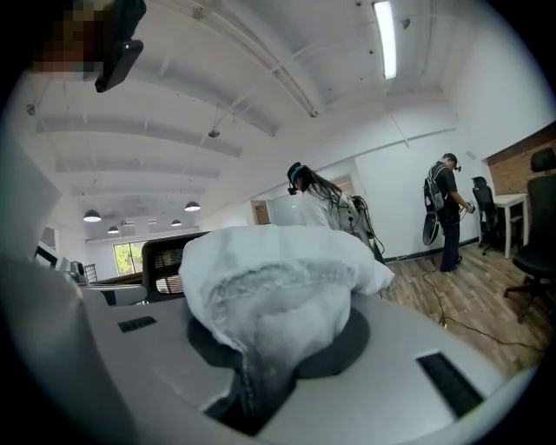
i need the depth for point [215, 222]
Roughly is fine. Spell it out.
Five hundred eighty-two centimetres.
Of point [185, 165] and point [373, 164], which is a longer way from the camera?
Point [185, 165].
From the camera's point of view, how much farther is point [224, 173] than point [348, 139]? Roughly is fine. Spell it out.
Two hundred forty-four centimetres.
